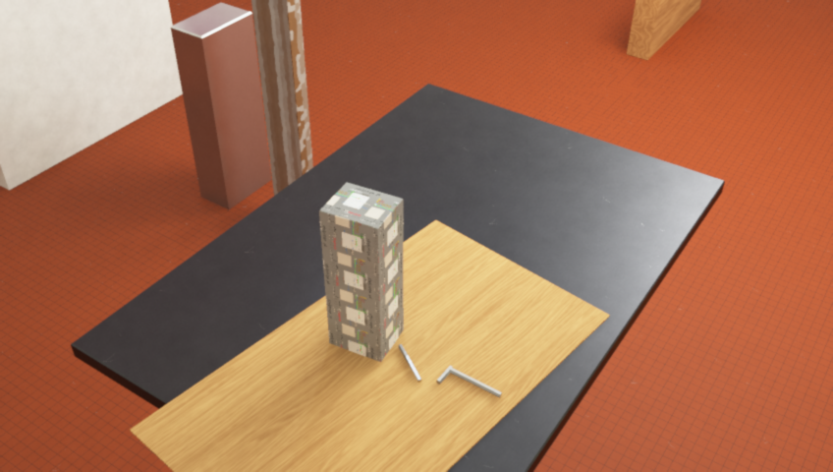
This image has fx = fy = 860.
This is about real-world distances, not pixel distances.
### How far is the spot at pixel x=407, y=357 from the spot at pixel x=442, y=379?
About 6.0 cm

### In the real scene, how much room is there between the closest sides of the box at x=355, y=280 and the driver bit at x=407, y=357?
About 0.8 cm

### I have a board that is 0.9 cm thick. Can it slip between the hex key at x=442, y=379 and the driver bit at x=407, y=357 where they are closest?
Yes

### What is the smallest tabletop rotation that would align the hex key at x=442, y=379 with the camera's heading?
About 56 deg

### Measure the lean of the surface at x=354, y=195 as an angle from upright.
About 90 deg

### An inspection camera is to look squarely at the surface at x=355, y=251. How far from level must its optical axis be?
About 0 deg

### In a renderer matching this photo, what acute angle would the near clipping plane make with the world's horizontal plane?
About 51 deg

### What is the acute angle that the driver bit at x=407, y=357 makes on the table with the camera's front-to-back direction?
About 23 deg

